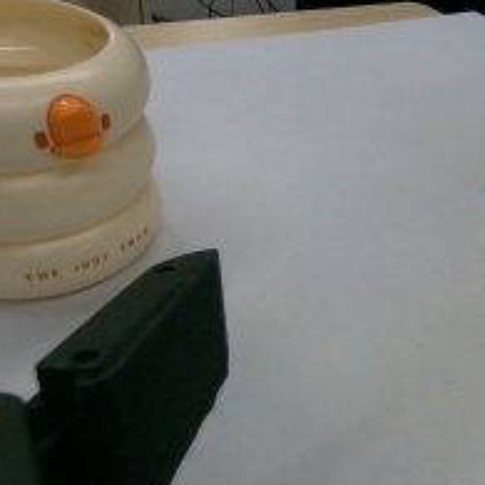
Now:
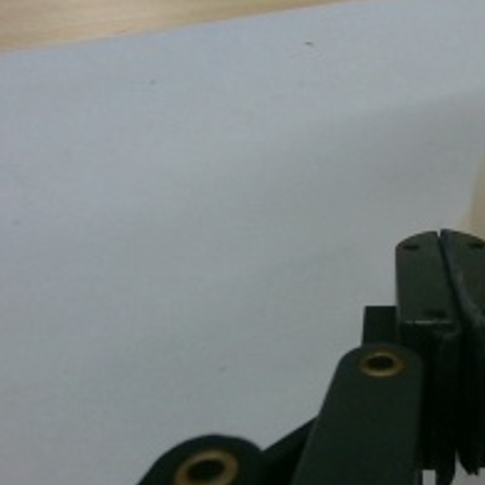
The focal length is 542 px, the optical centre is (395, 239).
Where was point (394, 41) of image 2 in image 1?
[169, 67]
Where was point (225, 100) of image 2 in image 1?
hidden
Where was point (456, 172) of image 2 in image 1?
[206, 117]
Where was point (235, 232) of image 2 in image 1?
hidden
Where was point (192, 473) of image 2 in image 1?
on the gripper
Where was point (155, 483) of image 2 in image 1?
on the gripper
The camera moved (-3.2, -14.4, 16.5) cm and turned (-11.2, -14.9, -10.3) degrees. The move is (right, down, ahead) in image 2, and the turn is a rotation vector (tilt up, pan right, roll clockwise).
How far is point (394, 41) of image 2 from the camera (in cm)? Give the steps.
Same point in image 1: (169, 67)
Lens distortion: small
Without the rotation = (169, 67) rotated by (11.2, 14.9, 10.3) degrees = (352, -70)
Shift in y = -70 - 41 = -111 px
Pixels from centre = -70 - 239 = -309 px
Depth = (focal length · move down - pixels from centre · move ahead) / shift = (542 · (-14.4) - (-309) · 16.5) / (-111) = (-7804.8 - (-5098.5)) / (-111) = -2706.3 / (-111) = 24.4 cm
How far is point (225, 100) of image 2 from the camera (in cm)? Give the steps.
Same point in image 1: hidden, so can't triangulate
Depth by eye ≈ 20.2 cm
